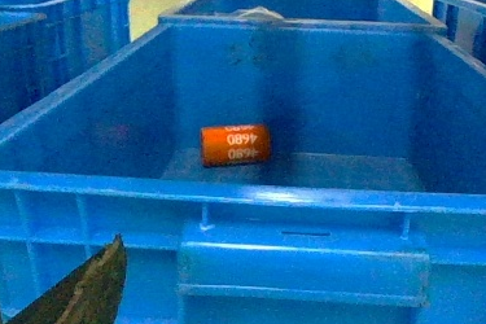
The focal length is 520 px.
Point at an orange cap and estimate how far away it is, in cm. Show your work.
Position in the image: (233, 144)
Opposite edges: (200, 147), (270, 143)
Span in pixels = sqrt((270 - 200)**2 + (147 - 143)**2) = 70 px
Physical span ~ 8.3 cm
Depth = focal length * physical span / span in pixels = 520 * 8.3 / 70 = 61.7 cm
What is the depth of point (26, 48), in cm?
60.9
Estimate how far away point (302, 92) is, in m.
0.628
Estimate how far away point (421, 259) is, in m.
0.211
